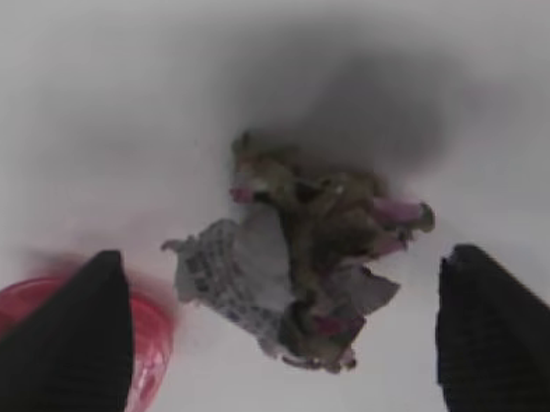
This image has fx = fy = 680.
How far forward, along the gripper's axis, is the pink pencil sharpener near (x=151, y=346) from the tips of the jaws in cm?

That'd be 2.1 cm.

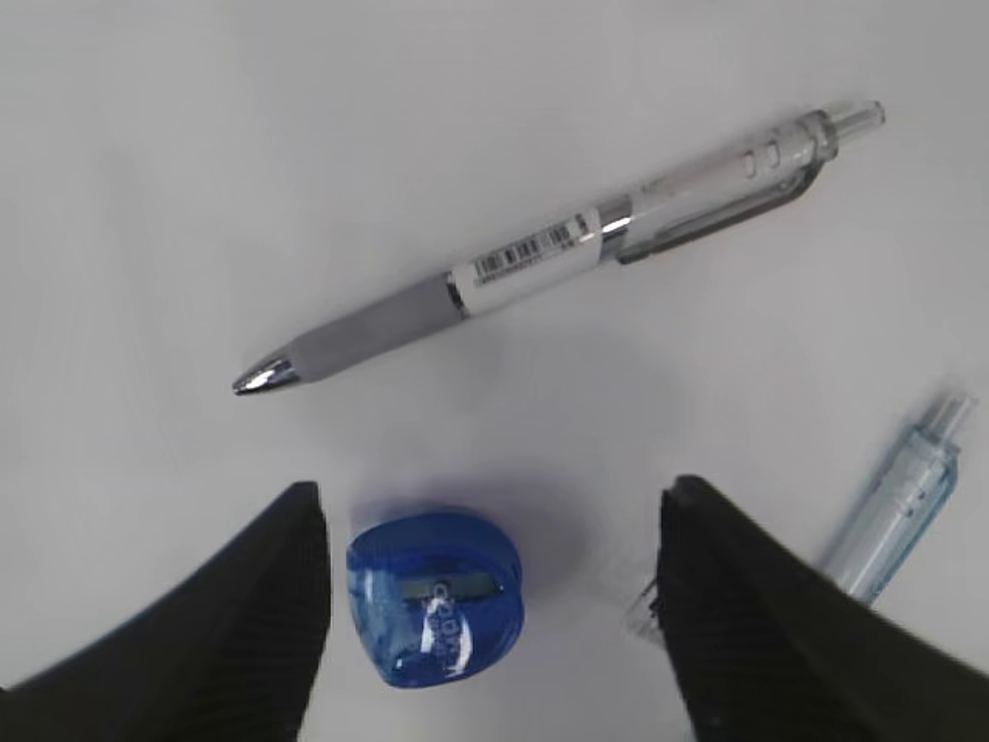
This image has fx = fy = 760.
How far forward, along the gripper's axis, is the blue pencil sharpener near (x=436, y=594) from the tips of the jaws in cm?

That'd be 3.1 cm.

